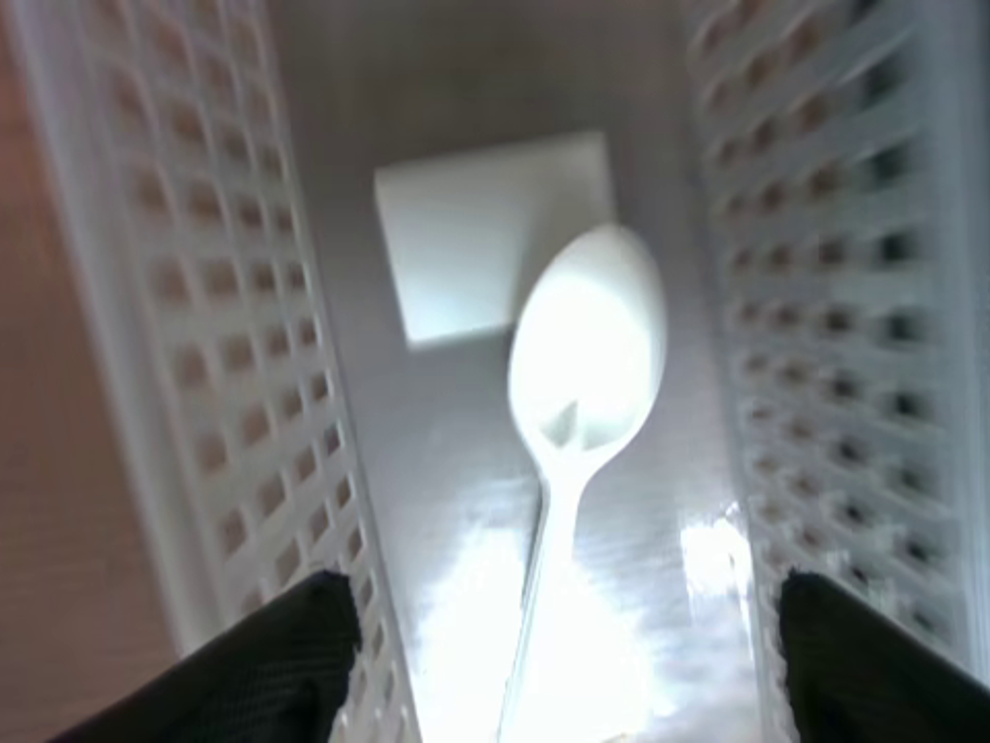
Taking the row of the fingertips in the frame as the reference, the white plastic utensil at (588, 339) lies above it.
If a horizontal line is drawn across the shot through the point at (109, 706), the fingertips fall above it.
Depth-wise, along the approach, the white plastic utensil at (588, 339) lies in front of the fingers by 93 millimeters.
